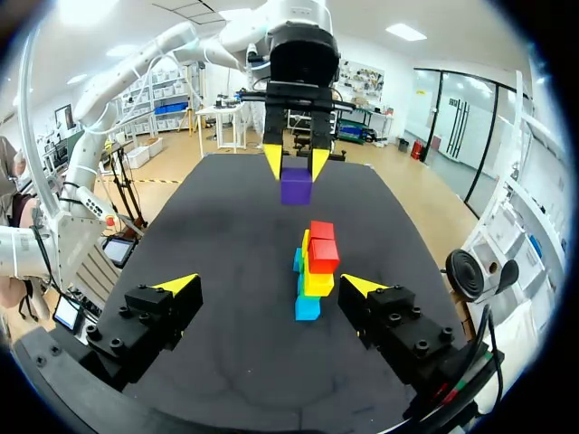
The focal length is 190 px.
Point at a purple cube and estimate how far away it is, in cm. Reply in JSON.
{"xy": [296, 180], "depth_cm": 18.5}
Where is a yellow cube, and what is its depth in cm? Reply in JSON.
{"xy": [318, 285], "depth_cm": 20.8}
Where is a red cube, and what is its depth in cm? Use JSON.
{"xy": [322, 252], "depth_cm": 20.7}
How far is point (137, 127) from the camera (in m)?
3.635
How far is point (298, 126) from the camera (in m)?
3.462
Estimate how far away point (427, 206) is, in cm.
192.9
